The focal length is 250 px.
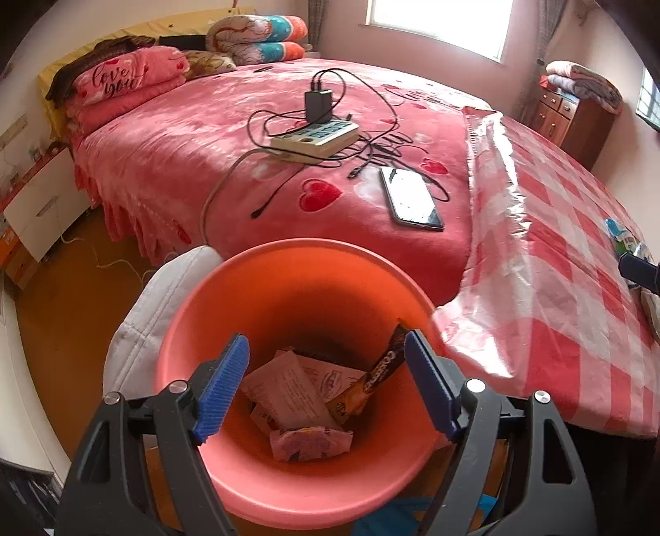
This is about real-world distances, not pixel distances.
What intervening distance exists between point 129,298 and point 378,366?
2.833 feet

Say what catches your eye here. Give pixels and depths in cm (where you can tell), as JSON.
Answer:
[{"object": "wooden dresser", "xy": [569, 115]}, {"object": "bed", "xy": [231, 136], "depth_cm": 43.0}, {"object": "window", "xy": [441, 24]}, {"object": "brown floor", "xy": [69, 297]}]

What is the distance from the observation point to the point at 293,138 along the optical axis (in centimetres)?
36.1

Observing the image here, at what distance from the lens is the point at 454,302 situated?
189mm

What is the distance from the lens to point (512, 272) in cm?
14.5

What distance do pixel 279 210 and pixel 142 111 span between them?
3.319 feet

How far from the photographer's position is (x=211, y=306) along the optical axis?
18.7 cm

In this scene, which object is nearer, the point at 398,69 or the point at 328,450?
the point at 328,450

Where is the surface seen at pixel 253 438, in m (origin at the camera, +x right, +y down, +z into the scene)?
(-0.087, 0.202, 0.242)

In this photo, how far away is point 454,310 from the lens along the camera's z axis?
0.176 m

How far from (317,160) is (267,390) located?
1.053 feet

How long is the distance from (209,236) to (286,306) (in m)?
0.199

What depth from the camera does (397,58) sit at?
73.16 inches

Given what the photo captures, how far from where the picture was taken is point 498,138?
29.3cm

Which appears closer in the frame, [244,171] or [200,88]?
[244,171]

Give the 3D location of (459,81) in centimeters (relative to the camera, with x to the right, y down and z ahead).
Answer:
(133.1, -187.2, 173.7)

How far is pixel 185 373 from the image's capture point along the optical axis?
15.1cm

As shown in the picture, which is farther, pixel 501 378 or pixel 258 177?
pixel 258 177
